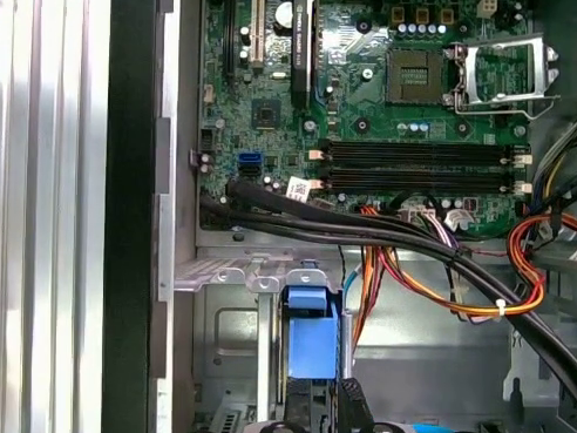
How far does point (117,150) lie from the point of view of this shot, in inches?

7.4 in.

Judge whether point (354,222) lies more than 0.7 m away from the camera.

No.

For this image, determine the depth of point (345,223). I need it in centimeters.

27.7 cm.

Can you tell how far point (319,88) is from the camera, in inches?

13.5 in.

